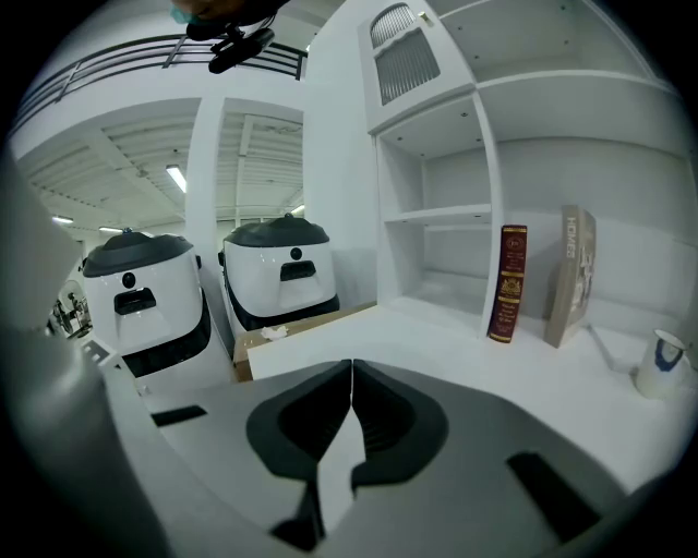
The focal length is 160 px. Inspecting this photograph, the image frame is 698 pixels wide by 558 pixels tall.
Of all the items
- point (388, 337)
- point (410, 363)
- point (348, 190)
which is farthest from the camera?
point (348, 190)

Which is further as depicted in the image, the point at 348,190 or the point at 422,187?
the point at 348,190

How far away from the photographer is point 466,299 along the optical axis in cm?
45.8

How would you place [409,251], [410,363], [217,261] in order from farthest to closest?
[217,261]
[409,251]
[410,363]

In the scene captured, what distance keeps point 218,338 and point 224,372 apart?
0.17 metres

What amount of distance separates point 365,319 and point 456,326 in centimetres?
21.7

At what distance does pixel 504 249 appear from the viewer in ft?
0.77

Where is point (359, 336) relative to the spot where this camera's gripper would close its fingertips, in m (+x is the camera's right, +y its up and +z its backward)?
(0.022, -0.069, -0.231)

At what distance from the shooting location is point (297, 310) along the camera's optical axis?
73.0cm

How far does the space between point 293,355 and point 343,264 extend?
86.2 cm

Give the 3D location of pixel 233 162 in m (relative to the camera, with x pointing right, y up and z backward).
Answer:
(-2.160, 2.116, -2.260)

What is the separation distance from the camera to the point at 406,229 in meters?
0.49

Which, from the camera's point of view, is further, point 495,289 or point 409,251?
point 409,251

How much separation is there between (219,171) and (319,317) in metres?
3.79

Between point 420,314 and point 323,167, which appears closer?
point 420,314

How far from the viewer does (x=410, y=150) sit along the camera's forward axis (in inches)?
17.29

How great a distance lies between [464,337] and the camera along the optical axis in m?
0.29

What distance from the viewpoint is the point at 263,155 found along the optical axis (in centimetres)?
226.6

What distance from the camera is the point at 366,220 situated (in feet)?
2.76

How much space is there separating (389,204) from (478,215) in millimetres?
237

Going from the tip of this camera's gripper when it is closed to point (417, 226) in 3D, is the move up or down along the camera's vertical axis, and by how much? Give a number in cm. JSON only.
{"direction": "up", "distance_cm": 23.5}

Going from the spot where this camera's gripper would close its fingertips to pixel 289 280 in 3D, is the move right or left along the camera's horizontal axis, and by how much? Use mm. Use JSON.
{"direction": "left", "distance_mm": 273}

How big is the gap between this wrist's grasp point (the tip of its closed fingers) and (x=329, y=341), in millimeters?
230

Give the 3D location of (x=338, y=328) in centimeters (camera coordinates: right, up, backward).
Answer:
(-3.1, -11.6, -37.0)

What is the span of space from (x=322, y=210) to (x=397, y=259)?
36.94 inches

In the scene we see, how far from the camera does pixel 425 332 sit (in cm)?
32.9

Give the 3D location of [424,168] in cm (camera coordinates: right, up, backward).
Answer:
(26.4, 40.2, -50.8)
